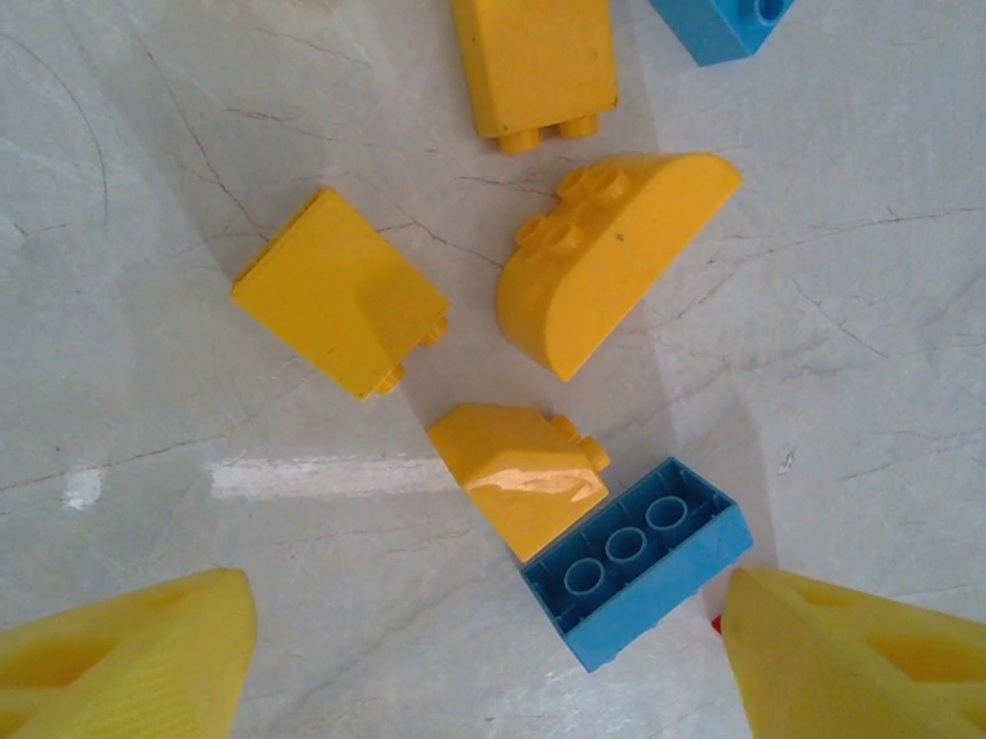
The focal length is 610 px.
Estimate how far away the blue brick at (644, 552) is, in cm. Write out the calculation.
Real span ≈ 6.3 cm
Edges: (554, 623), (722, 492)
Span in pixels = √((722 − 554)² + (623 − 492)²) = 213 px
Depth = focal length × real span ÷ span in pixels = 610 × 6.3 ÷ 213 = 18.0 cm
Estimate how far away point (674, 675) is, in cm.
23.8
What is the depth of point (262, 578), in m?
0.164
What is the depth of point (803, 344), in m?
0.206
